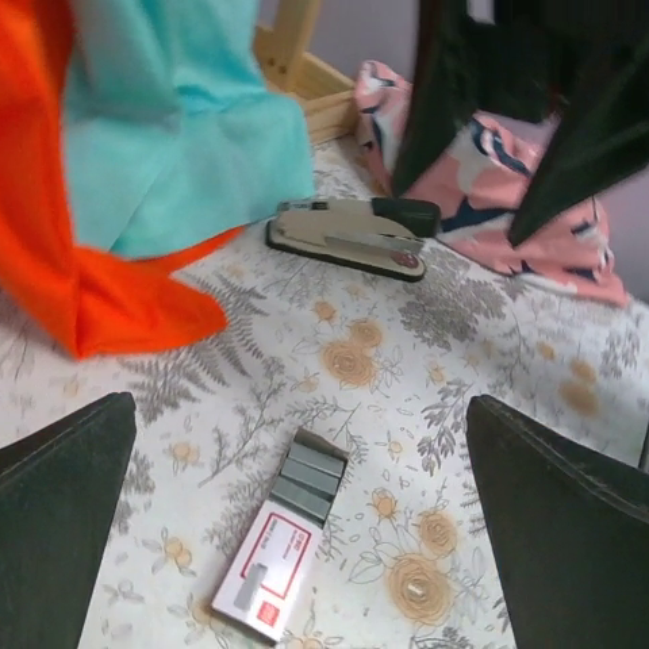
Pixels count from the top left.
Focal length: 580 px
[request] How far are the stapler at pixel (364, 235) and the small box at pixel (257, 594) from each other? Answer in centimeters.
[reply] 32.5 cm.
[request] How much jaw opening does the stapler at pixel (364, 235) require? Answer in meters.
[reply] 0.060 m.
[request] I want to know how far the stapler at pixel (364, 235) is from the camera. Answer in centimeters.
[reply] 52.5 cm.
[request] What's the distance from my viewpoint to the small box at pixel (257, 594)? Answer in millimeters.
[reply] 299 mm.
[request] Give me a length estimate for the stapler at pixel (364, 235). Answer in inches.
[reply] 5.4 in.
